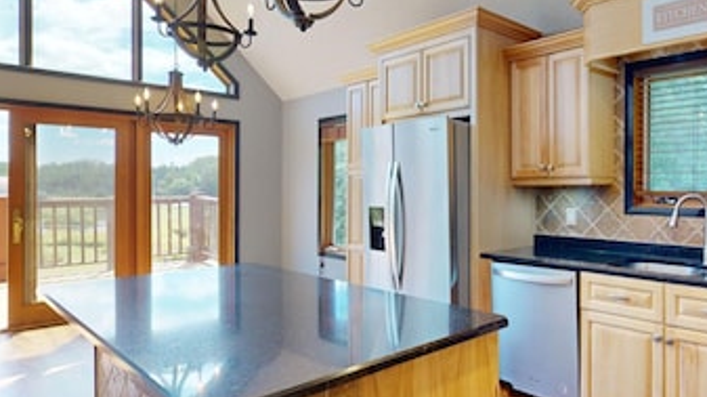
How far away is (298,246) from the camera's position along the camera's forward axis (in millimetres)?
6253

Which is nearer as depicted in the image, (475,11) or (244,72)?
(475,11)

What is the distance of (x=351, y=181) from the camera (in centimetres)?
477

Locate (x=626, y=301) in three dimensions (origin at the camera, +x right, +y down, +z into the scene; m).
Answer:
(1.35, 0.51, 2.39)

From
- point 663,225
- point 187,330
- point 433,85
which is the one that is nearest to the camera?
point 187,330

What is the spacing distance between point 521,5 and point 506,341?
7.16ft

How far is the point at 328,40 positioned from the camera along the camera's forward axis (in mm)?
5010

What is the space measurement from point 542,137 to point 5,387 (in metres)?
3.75

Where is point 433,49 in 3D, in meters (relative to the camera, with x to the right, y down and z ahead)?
(0.54, -0.96, 3.33)

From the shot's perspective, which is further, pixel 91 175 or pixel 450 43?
pixel 91 175

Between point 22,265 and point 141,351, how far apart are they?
4.40m

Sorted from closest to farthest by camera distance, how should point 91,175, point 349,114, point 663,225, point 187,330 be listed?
1. point 187,330
2. point 663,225
3. point 349,114
4. point 91,175

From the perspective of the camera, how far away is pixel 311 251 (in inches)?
238

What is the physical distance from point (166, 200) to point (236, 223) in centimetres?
74

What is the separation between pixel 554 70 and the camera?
3.01 m

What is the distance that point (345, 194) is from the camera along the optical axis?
17.6 ft

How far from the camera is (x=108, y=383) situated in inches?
97.5

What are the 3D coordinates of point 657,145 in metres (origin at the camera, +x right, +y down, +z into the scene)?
(1.81, -0.31, 2.83)

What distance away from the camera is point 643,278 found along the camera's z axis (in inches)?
91.0

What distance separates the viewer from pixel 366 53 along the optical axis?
16.0ft

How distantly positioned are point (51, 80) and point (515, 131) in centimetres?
423

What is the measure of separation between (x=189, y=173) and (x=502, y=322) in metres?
4.99

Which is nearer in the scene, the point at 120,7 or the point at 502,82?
the point at 502,82
